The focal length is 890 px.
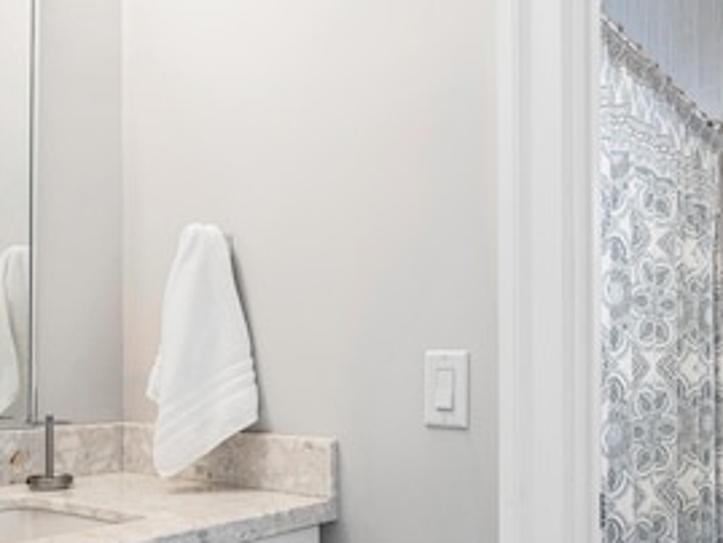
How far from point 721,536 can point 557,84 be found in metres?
1.93

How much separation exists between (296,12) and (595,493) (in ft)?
3.31

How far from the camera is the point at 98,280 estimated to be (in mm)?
1909

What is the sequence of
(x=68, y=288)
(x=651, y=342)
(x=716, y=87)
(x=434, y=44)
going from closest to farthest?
(x=434, y=44)
(x=68, y=288)
(x=651, y=342)
(x=716, y=87)

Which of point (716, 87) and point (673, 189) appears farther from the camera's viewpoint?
point (716, 87)

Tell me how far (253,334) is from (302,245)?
0.20m

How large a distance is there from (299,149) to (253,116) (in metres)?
0.14

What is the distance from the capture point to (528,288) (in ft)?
4.52

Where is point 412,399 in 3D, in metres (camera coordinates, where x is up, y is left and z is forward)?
(-0.22, -0.09, 1.48)

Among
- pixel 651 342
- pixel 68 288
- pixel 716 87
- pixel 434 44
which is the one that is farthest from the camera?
pixel 716 87

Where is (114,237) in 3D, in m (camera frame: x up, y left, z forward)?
(0.07, 0.53, 1.95)

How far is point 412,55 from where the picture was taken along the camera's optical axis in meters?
1.54

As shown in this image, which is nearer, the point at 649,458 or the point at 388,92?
the point at 388,92

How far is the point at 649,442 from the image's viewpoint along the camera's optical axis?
7.11 feet

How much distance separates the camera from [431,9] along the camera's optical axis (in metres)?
1.53

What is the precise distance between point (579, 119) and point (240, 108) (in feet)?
2.21

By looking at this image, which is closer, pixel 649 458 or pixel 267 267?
pixel 267 267

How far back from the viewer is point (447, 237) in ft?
4.83

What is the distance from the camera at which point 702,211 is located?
2629 mm

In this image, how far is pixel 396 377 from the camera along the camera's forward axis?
1.50 meters

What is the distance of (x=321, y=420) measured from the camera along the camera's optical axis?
158cm

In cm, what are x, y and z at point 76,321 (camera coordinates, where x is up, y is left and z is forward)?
(-11, 59, 186)

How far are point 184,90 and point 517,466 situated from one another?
1.04 meters
